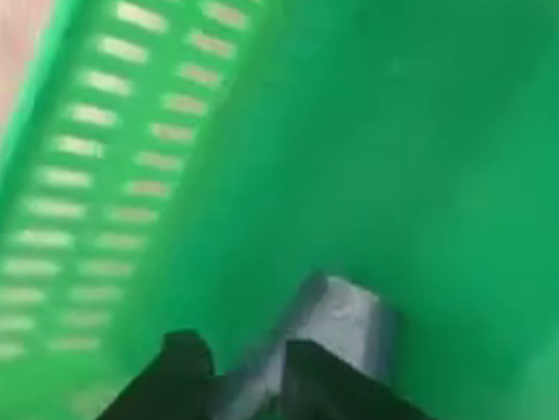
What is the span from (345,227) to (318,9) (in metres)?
0.06

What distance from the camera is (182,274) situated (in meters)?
0.24

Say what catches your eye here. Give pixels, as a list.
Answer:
- green basket (108, 219)

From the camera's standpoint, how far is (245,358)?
0.22m

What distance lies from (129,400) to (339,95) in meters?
0.15

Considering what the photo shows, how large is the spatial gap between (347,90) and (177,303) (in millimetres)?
74

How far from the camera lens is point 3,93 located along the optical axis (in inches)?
10.81

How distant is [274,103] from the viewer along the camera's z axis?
230mm

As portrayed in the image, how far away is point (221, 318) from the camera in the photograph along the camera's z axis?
231mm

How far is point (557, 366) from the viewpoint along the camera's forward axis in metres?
0.20

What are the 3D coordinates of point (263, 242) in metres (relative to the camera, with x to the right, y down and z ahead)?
(-0.005, 0.009, 0.228)

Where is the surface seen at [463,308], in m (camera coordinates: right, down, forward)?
(0.043, 0.024, 0.210)

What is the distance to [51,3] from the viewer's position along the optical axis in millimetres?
268

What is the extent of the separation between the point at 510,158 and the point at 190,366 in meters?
0.13

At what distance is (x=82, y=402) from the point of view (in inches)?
9.45
